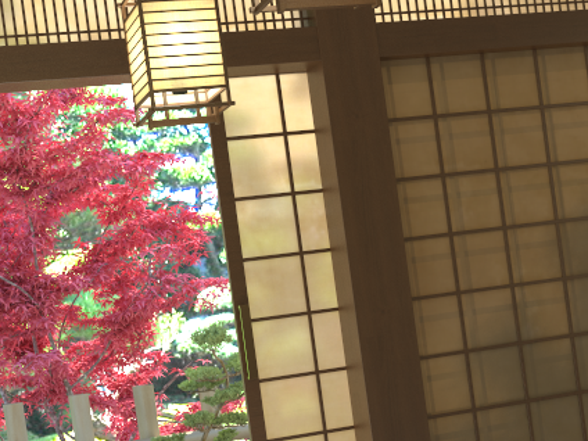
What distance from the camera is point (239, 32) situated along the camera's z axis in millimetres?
4933

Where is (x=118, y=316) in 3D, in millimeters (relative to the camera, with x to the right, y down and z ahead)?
(-1130, 620, 7872)

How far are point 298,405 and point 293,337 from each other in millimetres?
282

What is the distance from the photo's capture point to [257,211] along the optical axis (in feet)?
16.7

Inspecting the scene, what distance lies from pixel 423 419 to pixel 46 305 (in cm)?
328

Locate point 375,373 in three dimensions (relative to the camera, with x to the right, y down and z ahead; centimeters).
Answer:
(33, 62, 495)

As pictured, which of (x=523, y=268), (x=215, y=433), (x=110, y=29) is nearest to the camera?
(x=110, y=29)

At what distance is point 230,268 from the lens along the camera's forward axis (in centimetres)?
501

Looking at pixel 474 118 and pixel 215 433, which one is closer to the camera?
pixel 474 118

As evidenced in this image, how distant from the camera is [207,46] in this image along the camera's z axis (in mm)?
3358

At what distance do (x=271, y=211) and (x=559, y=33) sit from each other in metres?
1.48

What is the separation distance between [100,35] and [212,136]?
1.97 feet

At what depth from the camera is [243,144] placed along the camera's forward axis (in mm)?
5095

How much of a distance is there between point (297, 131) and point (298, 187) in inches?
9.3

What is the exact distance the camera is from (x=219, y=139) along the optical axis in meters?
5.05

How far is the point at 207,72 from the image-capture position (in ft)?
11.0

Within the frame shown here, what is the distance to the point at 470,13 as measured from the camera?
536cm

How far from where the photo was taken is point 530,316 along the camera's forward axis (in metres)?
5.30

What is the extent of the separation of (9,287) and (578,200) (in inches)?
145

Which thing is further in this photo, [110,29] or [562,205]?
[562,205]

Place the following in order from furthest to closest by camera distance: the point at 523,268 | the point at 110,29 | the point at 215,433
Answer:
the point at 215,433 → the point at 523,268 → the point at 110,29

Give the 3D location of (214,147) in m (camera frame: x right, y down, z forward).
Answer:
(-0.33, -0.29, 5.04)
